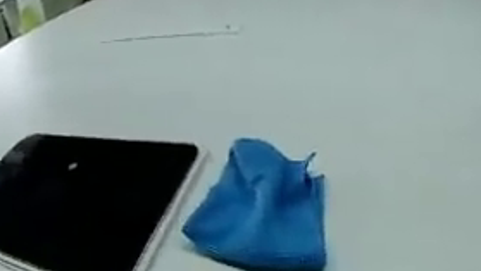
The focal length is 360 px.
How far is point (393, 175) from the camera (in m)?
0.261
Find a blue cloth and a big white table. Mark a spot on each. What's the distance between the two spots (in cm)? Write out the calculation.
Blue cloth: pixel (261, 209), depth ≈ 22.7 cm
Big white table: pixel (471, 168), depth ≈ 24.7 cm
Gap across the image ≈ 18.7 cm
Depth gap = 24.7 - 22.7 = 2.0 cm
Straight-line distance = √(gap across the image² + depth gap²) = √(18.7² + 2.0²) = 18.8 cm
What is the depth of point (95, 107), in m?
0.448
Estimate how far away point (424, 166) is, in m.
0.262
